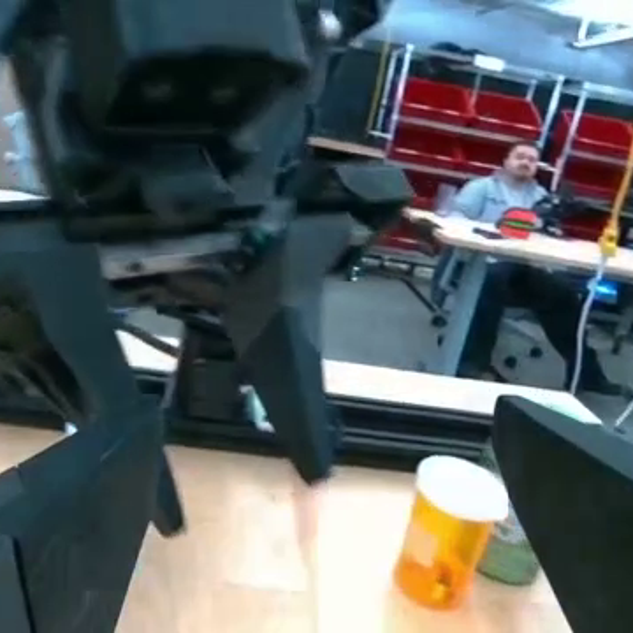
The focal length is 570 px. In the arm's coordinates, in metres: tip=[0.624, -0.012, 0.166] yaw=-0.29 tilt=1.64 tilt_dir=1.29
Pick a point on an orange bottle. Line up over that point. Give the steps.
Orange bottle: pixel (454, 526)
Going straight down, the gripper lands: below the image
Error right in the image ≈ 0.096 m
Error up in the image ≈ 0.135 m
Image right, in the arm's axes = (cos(yaw), sin(yaw)) = (cos(-0.29), sin(-0.29)) = (0.958, -0.286)
Image up, in the arm's axes = (-sin(yaw), cos(yaw)) = (0.286, 0.958)
Move = error right × image right + error up × image up = 0.096 × (0.958, -0.286) + 0.135 × (0.286, 0.958) = (0.131, 0.102) m
Goal = tip + move = (0.624, -0.012) + (0.131, 0.102) = (0.755, 0.090) m
Distance to move = √(0.131² + 0.102²) = 0.166 m
Lined up before moving (within 0.02 m)? 0.166 ≥ 0.02, so no
